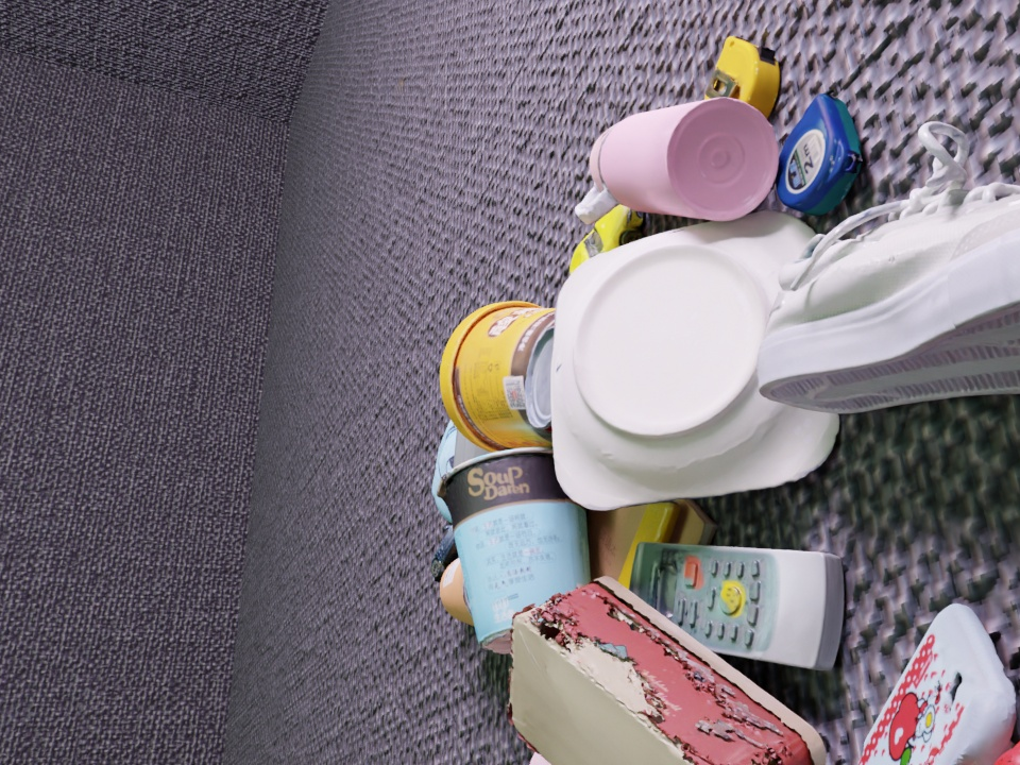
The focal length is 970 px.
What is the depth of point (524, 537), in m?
0.628
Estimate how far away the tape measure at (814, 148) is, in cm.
51.9
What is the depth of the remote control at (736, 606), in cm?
50.9
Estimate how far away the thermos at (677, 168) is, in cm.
61.2
